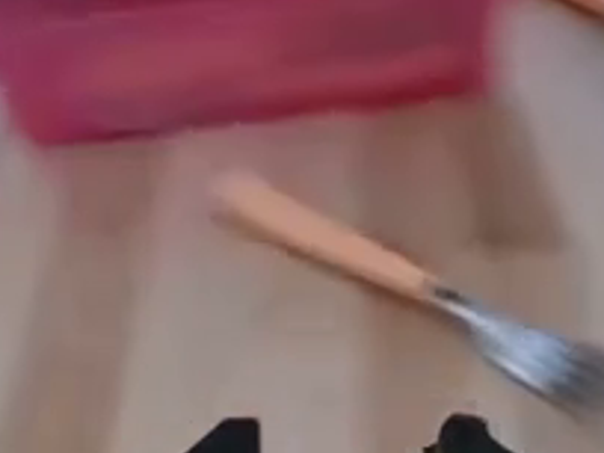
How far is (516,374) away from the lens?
0.327m

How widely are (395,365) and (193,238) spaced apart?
11.5cm

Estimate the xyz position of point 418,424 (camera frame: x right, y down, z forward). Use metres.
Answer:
(0.039, 0.066, 0.318)

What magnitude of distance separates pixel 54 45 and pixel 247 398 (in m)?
0.202

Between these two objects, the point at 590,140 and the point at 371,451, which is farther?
the point at 590,140

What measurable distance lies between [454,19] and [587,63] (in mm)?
76

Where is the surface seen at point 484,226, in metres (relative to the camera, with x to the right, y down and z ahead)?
(0.072, 0.000, 0.390)

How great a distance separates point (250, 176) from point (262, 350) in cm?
11.0

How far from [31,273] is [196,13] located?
5.40 inches

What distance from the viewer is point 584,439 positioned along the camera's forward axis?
30.6 cm

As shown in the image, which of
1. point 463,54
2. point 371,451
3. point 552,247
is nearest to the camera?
point 371,451

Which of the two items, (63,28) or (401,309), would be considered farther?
(63,28)

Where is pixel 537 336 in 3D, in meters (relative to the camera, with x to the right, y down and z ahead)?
(0.082, 0.039, 0.339)

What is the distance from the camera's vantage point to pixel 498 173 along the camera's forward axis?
1.365 feet

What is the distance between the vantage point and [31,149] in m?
0.485

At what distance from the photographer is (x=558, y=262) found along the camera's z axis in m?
0.369

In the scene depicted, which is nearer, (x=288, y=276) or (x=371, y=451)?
(x=371, y=451)

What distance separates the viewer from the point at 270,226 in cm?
39.7

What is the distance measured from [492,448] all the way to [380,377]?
0.243 m

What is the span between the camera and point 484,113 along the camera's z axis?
0.451 meters

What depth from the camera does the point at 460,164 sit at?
0.423 metres

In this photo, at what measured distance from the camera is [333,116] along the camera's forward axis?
46.6cm

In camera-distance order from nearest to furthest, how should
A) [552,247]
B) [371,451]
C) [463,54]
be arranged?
[371,451], [552,247], [463,54]
